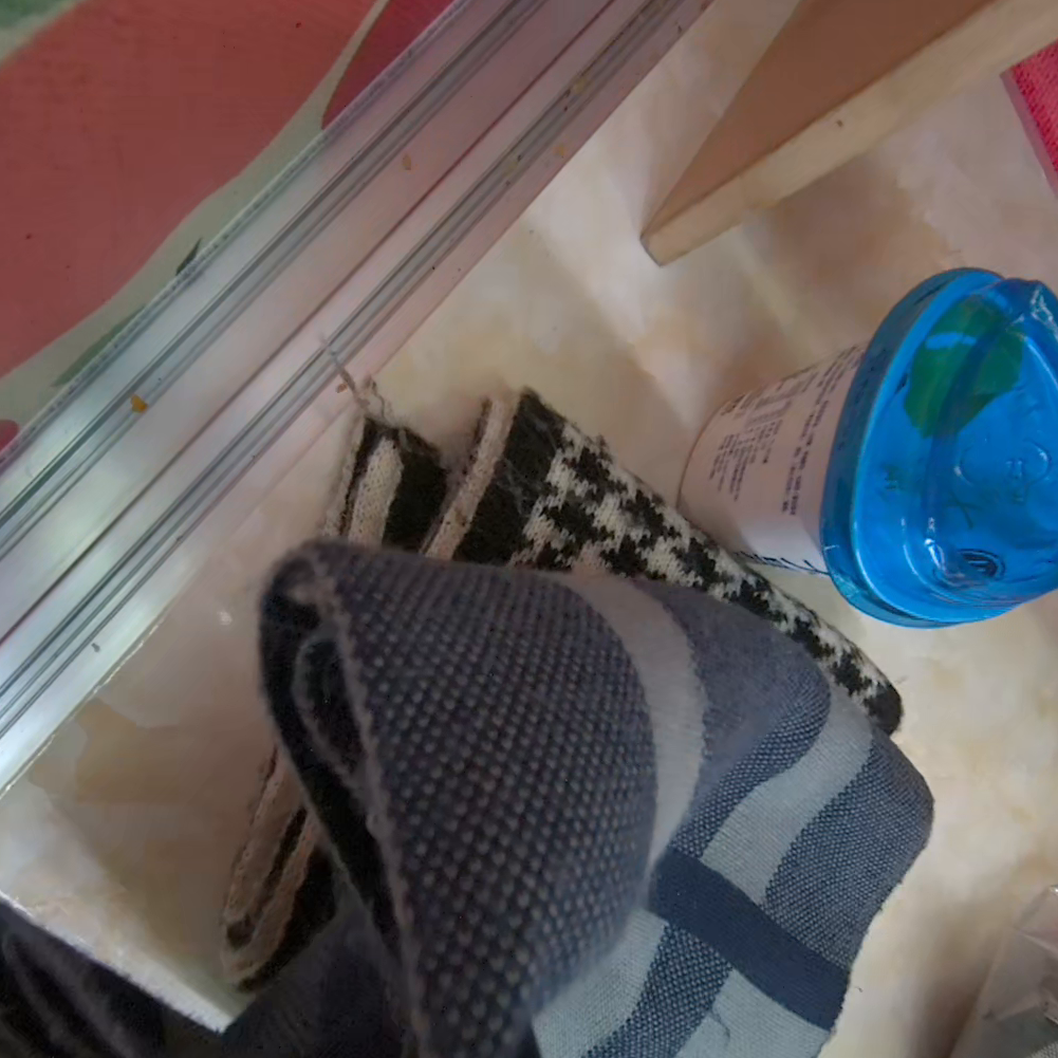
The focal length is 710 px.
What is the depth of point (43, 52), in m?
0.106
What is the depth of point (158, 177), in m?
0.169
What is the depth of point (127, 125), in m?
0.144
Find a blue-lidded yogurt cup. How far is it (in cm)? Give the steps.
Location: (909, 467)
Opposite edges: (839, 355), (1000, 612)
Apparent span = √((1000 - 839)² + (612 - 355)²) = 303 px
True span ≈ 8.7 cm
Depth = focal length × true span / apparent span = 710 × 8.7 / 303 = 20.4 cm
